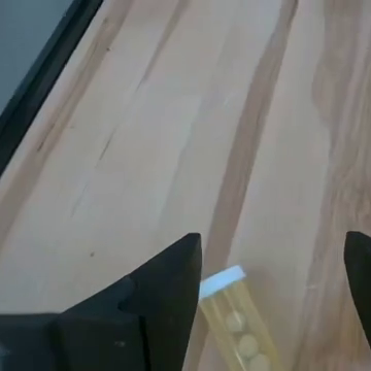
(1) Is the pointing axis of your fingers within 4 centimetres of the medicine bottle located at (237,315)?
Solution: no
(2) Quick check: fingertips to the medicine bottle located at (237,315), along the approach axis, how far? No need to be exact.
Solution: roughly 3 centimetres
